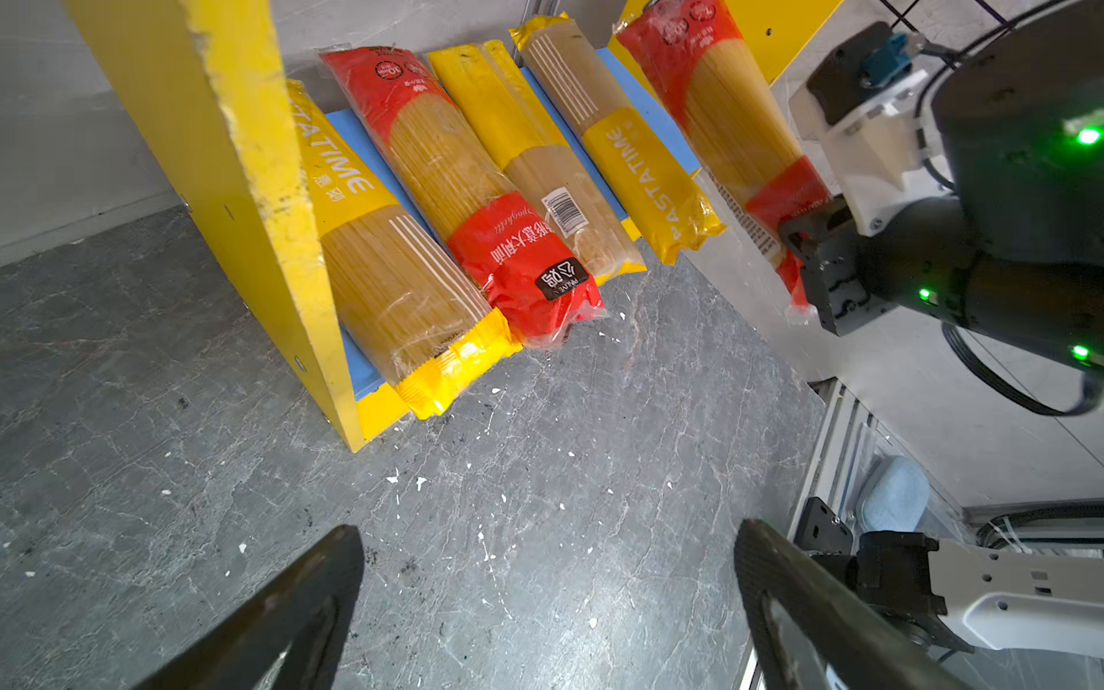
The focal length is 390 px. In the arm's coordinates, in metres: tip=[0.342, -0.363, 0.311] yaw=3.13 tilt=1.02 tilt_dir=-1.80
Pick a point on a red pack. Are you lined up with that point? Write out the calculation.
Red pack: at (478, 197)
Going straight down, the gripper lands at: (435, 562)
Offset right in the picture ≈ -0.015 m, ignoring height (the point only appears right of the landing spot because of the viewpoint)
Offset up in the picture ≈ 0.214 m
Picture right, in the arm's axes = (cos(yaw), sin(yaw)) = (cos(3.13), sin(3.13)) = (-1.000, 0.012)
Picture up, in the arm's axes = (-sin(yaw), cos(yaw)) = (-0.012, -1.000)
Move = offset right × picture right + offset up × picture up = -0.015 × (-1.000, 0.012) + 0.214 × (-0.012, -1.000) = (0.012, -0.214) m
Goal = tip + move = (0.342, -0.363) + (0.012, -0.214) = (0.354, -0.577) m
Length of the move = √(0.012² + (-0.214)²) = 0.214 m
Lined up (within 0.02 m)? 0.214 ≥ 0.02, so no
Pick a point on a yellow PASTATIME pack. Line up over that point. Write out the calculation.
Yellow PASTATIME pack: at (383, 269)
Going straight down, the gripper lands at: (435, 562)
Offset right in the picture ≈ -0.067 m
Offset up in the picture ≈ 0.146 m
Picture right, in the arm's axes = (cos(yaw), sin(yaw)) = (cos(3.13), sin(3.13)) = (-1.000, 0.012)
Picture up, in the arm's axes = (-sin(yaw), cos(yaw)) = (-0.012, -1.000)
Move = offset right × picture right + offset up × picture up = -0.067 × (-1.000, 0.012) + 0.146 × (-0.012, -1.000) = (0.065, -0.147) m
Goal = tip + move = (0.342, -0.363) + (0.065, -0.147) = (0.407, -0.510) m
Length of the move = √(0.065² + (-0.147)²) = 0.161 m
Lined up to begin with (within 0.02 m)? 0.161 ≥ 0.02, so no
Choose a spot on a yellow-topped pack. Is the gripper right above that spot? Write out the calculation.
Yellow-topped pack: at (538, 150)
Going straight down, the gripper lands at: (435, 562)
Offset right in the picture ≈ 0.033 m
Offset up in the picture ≈ 0.290 m
Picture right, in the arm's axes = (cos(yaw), sin(yaw)) = (cos(3.13), sin(3.13)) = (-1.000, 0.012)
Picture up, in the arm's axes = (-sin(yaw), cos(yaw)) = (-0.012, -1.000)
Move = offset right × picture right + offset up × picture up = 0.033 × (-1.000, 0.012) + 0.290 × (-0.012, -1.000) = (-0.036, -0.290) m
Goal = tip + move = (0.342, -0.363) + (-0.036, -0.290) = (0.306, -0.653) m
Length of the move = √((-0.036)² + (-0.290)²) = 0.292 m
Lined up (within 0.02 m)? 0.292 ≥ 0.02, so no
